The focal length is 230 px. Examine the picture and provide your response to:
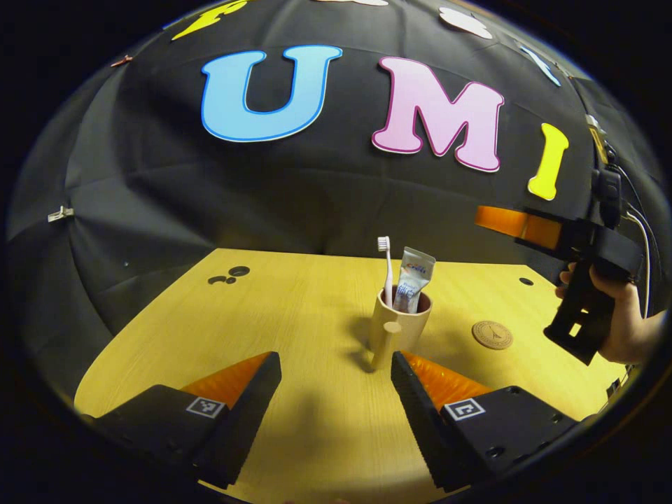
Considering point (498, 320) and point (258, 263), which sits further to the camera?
point (258, 263)

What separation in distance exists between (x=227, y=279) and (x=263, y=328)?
183 mm

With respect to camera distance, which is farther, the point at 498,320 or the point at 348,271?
the point at 348,271

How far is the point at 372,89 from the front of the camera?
0.349 m

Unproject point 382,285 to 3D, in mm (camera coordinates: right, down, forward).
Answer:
(99, 82, 465)

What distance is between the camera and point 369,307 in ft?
1.281

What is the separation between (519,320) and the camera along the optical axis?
0.332 meters

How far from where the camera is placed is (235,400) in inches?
2.93

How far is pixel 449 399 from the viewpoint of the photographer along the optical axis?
0.074 metres

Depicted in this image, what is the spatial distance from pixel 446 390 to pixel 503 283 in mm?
577

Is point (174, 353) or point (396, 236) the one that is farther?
point (396, 236)

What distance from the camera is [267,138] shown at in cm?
39.9

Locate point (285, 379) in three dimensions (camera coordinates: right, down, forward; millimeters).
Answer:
(-62, 176, 228)

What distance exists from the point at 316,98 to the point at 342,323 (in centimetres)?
48.9

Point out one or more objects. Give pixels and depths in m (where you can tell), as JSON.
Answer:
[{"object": "tan cup", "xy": [397, 327], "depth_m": 0.211}, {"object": "white toothbrush", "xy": [389, 288]}, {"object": "round brown coaster", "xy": [491, 334], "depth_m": 0.307}, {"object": "wooden desktop", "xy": [283, 315], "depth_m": 0.352}]

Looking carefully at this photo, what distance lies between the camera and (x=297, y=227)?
54.0 cm

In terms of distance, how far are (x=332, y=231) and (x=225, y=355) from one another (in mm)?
397

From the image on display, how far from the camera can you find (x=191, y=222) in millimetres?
500
